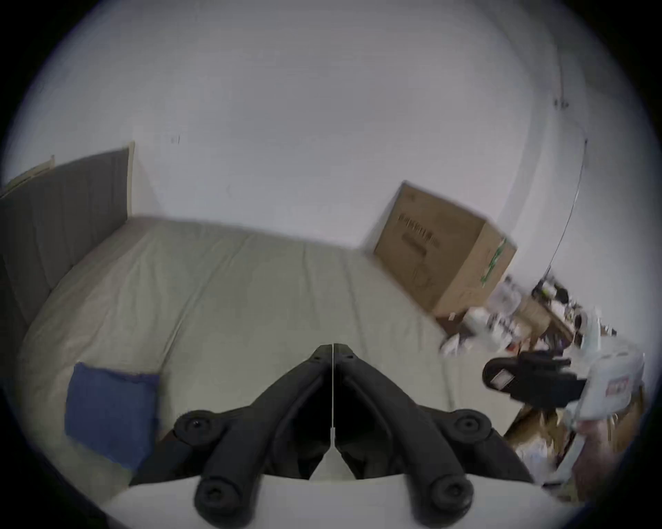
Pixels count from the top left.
Question: Find the depth of the olive-sheeted bed at column 251, row 286. A rough figure will do. Write numbers in words.
Answer: Sixty centimetres.

Question: Report the depth value at the surface at column 226, row 190. A rough figure will do. Write numbers in words.
Answer: Eighty-four centimetres.

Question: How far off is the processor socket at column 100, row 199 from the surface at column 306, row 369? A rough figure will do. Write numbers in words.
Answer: No processor socket in view.

Question: What's the distance to the surface at column 220, row 229 from the camera position? A rough figure will do. Write numbers in words.
Answer: Eighty-six centimetres.

